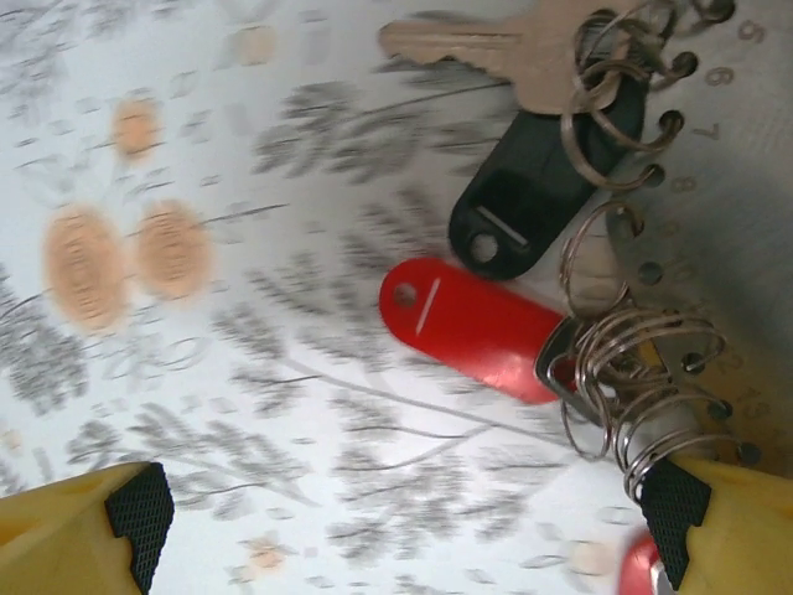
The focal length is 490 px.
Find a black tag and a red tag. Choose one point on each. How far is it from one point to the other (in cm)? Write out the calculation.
Black tag: pixel (533, 200), depth ≈ 9.8 cm
Red tag: pixel (471, 329), depth ≈ 10.9 cm
Offset in the image plane ≈ 2.9 cm
Depth offset = 10.9 - 9.8 = 1.1 cm
Straight-line distance = sqrt(offset in the image plane^2 + depth offset^2) = sqrt(2.9^2 + 1.1^2) = 3.1 cm
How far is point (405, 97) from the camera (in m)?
0.110
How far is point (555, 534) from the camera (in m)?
0.113
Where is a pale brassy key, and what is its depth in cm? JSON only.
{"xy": [496, 50], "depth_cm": 10.0}
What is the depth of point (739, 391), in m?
0.093
